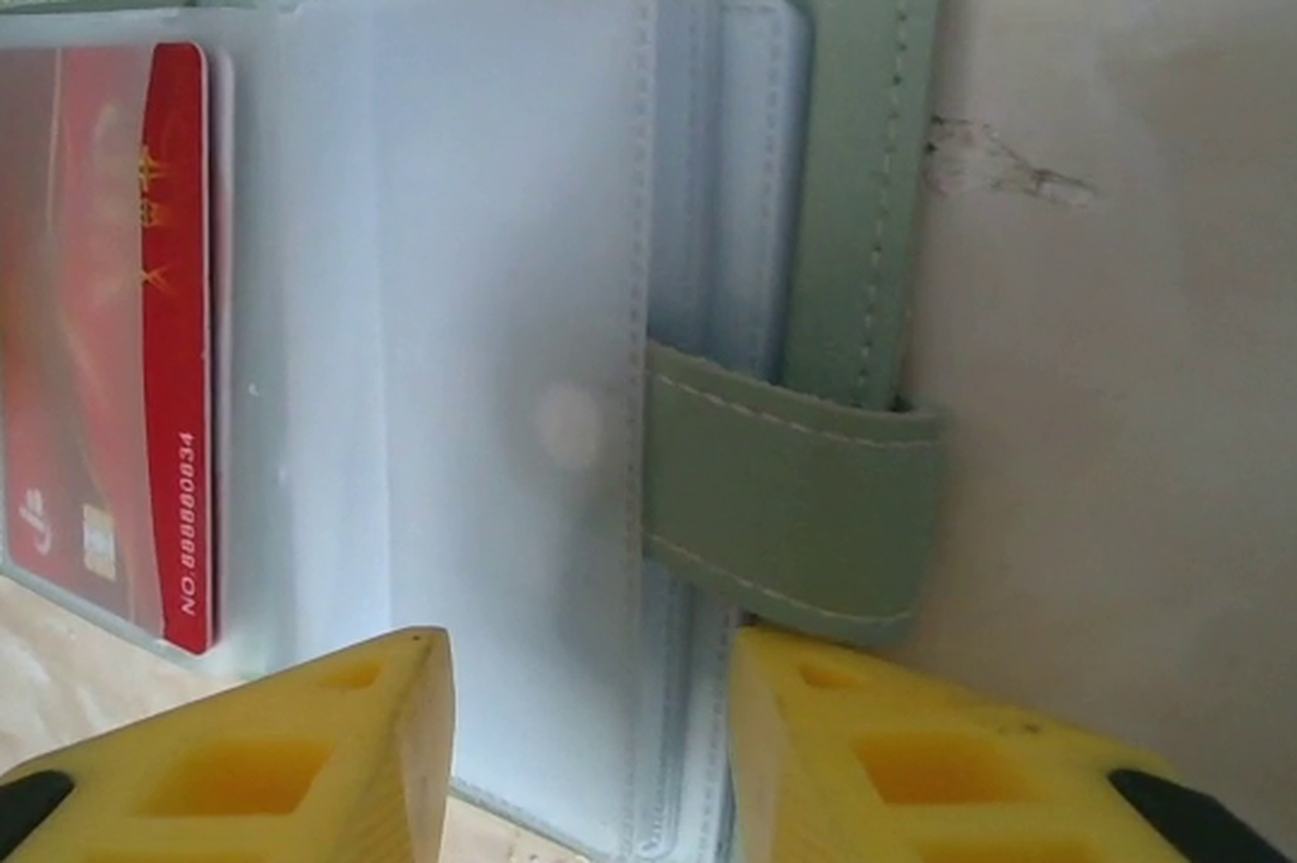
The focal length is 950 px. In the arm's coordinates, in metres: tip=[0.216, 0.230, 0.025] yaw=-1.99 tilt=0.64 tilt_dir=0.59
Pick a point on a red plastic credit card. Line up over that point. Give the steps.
Red plastic credit card: pixel (101, 334)
Going straight down, the gripper lands at: (621, 649)
Error right in the image ≈ -0.088 m
Error up in the image ≈ 0.028 m
Image right, in the arm's axes = (cos(yaw), sin(yaw)) = (cos(-1.99), sin(-1.99)) = (-0.407, -0.913)
Image up, in the arm's axes = (-sin(yaw), cos(yaw)) = (0.913, -0.407)
Move = error right × image right + error up × image up = -0.088 × (-0.407, -0.913) + 0.028 × (0.913, -0.407) = (0.061, 0.069) m
Goal = tip + move = (0.216, 0.230) + (0.061, 0.069) = (0.277, 0.299) m
Length of the move = √(0.061² + 0.069²) = 0.092 m
Lined up to begin with (within 0.02 m)? 0.092 ≥ 0.02, so no
